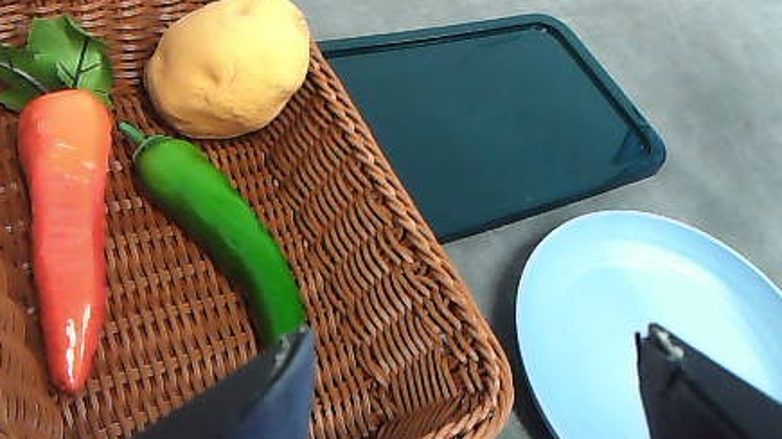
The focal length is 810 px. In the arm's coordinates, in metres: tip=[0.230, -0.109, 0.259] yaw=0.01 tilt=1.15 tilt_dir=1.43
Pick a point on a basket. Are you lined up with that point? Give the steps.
Basket: at (412, 351)
Going straight down, the gripper lands: below the picture
Offset right in the picture: about 0.036 m
Offset up in the picture: about 0.148 m
Picture right, in the arm's axes = (cos(yaw), sin(yaw)) = (cos(0.01), sin(0.01)) = (1.000, 0.010)
Picture up, in the arm's axes = (-sin(yaw), cos(yaw)) = (-0.010, 1.000)
Move = offset right * picture right + offset up * picture up = 0.036 * (1.000, 0.010) + 0.148 * (-0.010, 1.000) = (0.035, 0.148) m
New position = tip + move = (0.230, -0.109) + (0.035, 0.148) = (0.265, 0.039) m
Distance to move = sqrt(0.035^2 + 0.148^2) = 0.152 m
Lined up (within 0.02 m)? 0.152 >= 0.02, so no
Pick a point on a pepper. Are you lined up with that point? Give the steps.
Pepper: at (223, 236)
Going straight down, the gripper lands: below the picture
Offset right in the picture: about -0.059 m
Offset up in the picture: about 0.190 m
Picture right, in the arm's axes = (cos(yaw), sin(yaw)) = (cos(0.01), sin(0.01)) = (1.000, 0.010)
Picture up, in the arm's axes = (-sin(yaw), cos(yaw)) = (-0.010, 1.000)
Move = offset right * picture right + offset up * picture up = -0.059 * (1.000, 0.010) + 0.190 * (-0.010, 1.000) = (-0.061, 0.189) m
New position = tip + move = (0.230, -0.109) + (-0.061, 0.189) = (0.169, 0.080) m
Distance to move = sqrt((-0.061)^2 + 0.189^2) = 0.199 m
Lined up (within 0.02 m)? 0.199 >= 0.02, so no
